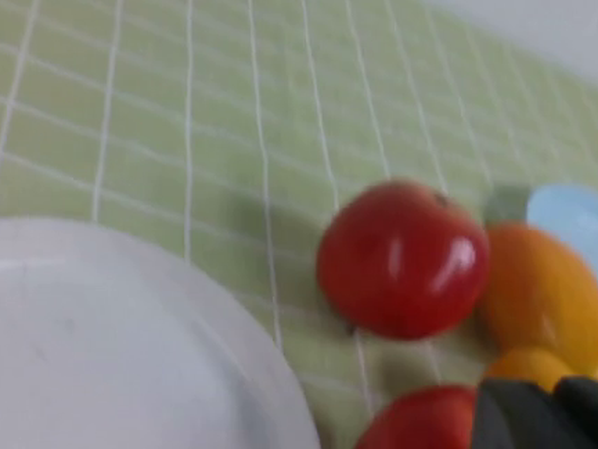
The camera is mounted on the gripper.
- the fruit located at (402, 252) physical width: 76 mm
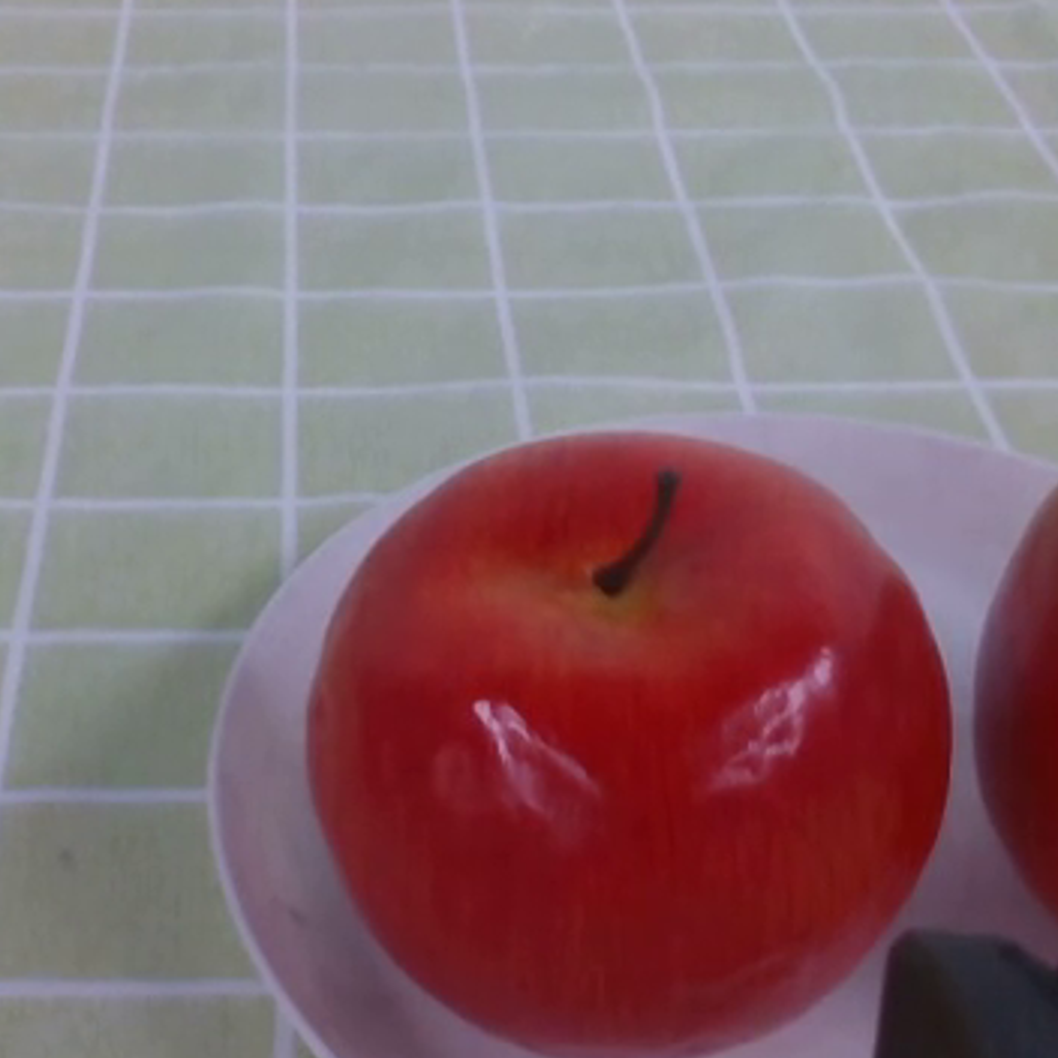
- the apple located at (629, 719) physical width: 80 mm
